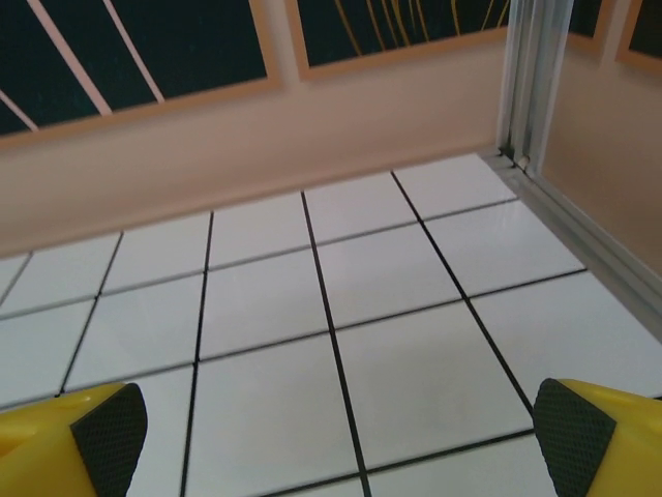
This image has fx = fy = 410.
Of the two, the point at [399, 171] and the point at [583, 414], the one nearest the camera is the point at [583, 414].
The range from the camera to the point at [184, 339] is 313 millimetres.
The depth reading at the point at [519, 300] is 291 millimetres.
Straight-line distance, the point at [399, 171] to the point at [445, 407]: 278 millimetres.
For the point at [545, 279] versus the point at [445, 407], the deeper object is the point at [545, 279].
